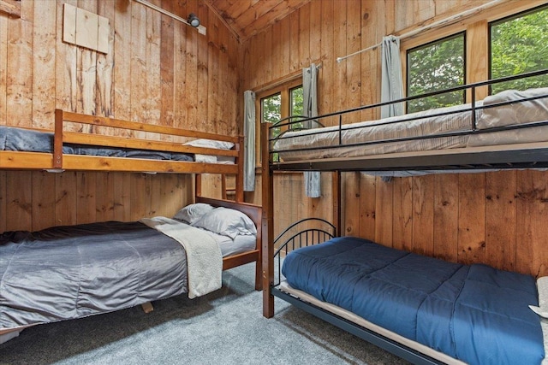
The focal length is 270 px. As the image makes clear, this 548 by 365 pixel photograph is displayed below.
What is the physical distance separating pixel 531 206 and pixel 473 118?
48.4 inches

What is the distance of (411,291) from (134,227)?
7.97 ft

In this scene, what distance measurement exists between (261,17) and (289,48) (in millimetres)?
682

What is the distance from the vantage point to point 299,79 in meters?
3.37

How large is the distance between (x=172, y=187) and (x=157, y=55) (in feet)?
5.40

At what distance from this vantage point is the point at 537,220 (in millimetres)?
1797

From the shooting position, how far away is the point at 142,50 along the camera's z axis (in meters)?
3.22

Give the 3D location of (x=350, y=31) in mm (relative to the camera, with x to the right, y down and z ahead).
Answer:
(780, -1542, 2754)

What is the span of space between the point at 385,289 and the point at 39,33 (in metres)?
3.70

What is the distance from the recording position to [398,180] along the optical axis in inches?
94.8

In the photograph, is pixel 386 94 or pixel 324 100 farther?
pixel 324 100

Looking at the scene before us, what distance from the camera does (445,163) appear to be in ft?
3.91

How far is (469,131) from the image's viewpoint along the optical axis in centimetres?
111

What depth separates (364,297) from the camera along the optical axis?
148cm

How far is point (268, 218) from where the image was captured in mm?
2045

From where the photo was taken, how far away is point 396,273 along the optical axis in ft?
5.51

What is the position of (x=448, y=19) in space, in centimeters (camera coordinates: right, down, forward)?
(135, -127, 210)

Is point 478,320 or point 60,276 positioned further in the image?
point 60,276

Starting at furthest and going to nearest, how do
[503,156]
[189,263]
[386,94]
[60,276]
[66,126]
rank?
[66,126], [386,94], [189,263], [60,276], [503,156]

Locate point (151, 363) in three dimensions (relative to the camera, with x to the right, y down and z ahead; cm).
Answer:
(-69, 101, 151)

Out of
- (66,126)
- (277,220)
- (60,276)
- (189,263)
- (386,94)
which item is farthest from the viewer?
(277,220)

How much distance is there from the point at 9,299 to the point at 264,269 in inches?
56.4

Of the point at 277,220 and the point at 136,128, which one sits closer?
the point at 136,128
